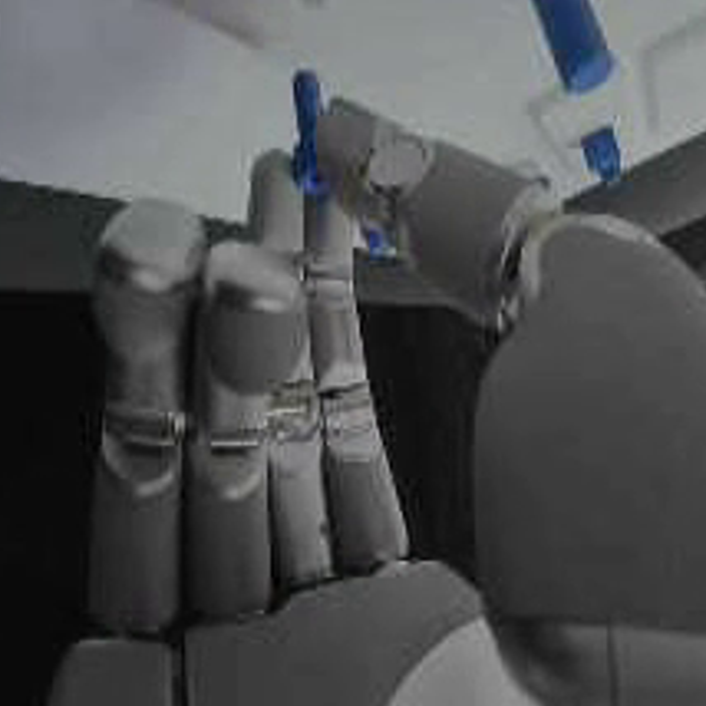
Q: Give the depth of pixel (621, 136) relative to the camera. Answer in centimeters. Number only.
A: 25.3
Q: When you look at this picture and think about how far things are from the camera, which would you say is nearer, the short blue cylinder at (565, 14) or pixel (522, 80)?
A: short blue cylinder at (565, 14)
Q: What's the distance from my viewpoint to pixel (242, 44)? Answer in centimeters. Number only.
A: 13.6
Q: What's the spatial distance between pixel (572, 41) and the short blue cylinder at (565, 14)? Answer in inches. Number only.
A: 0.3
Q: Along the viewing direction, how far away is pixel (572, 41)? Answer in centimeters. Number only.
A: 10.2
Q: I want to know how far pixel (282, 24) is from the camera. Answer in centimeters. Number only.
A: 13.2
